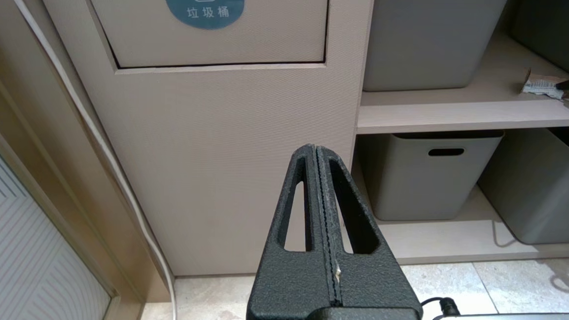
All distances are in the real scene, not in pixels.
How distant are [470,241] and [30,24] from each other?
101.4 centimetres

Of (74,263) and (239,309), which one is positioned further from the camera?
(239,309)

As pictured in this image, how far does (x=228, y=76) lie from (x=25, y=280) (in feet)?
1.414

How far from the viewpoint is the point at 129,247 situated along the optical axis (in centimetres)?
68.2

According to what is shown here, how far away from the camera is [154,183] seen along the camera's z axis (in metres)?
0.614

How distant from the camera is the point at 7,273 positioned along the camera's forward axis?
440 mm

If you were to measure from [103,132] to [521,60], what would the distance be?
90.0cm

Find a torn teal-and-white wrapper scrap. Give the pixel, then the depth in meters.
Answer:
(539, 83), 0.632 meters

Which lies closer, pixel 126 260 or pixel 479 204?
pixel 126 260

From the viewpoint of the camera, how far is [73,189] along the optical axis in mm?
544

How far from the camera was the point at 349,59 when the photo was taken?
467mm

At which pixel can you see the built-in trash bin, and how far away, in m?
(208, 27), 0.439 m

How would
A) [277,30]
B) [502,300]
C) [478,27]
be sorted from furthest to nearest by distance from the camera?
1. [502,300]
2. [478,27]
3. [277,30]

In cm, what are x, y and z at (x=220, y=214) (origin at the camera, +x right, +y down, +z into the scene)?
(-13.7, 11.7, 68.5)

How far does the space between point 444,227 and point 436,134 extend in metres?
0.324

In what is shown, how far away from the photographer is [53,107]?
17.84 inches

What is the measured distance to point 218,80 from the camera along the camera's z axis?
0.477 meters

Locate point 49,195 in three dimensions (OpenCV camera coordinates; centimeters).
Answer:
(-37.5, 5.6, 50.7)

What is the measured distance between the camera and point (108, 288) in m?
0.694
